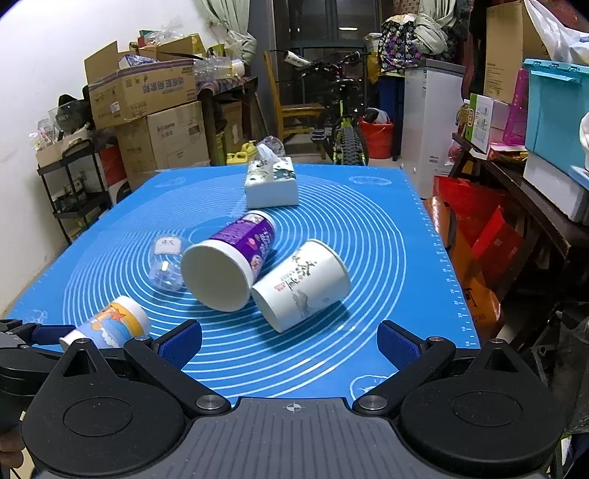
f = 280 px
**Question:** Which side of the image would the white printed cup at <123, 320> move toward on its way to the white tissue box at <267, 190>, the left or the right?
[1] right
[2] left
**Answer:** [1]

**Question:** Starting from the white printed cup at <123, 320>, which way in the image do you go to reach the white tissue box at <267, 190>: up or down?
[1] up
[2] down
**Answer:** [1]

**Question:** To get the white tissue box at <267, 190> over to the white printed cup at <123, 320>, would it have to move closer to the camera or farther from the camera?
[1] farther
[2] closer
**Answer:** [2]

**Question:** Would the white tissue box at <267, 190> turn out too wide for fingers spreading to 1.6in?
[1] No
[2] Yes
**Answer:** [2]

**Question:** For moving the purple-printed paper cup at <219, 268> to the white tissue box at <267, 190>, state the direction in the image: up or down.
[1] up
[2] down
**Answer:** [1]

